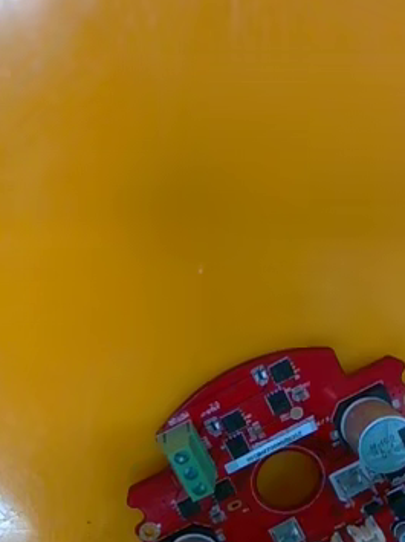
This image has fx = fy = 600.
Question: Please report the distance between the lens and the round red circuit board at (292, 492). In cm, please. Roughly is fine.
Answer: 17 centimeters

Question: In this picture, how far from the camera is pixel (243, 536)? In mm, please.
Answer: 167 millimeters

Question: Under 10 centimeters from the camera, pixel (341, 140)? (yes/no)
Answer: No

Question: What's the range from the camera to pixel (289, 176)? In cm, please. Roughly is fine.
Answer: 15 centimeters

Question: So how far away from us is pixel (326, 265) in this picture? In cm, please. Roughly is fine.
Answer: 16 centimeters

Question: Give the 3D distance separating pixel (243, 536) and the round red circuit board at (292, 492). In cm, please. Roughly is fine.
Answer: 2 centimeters

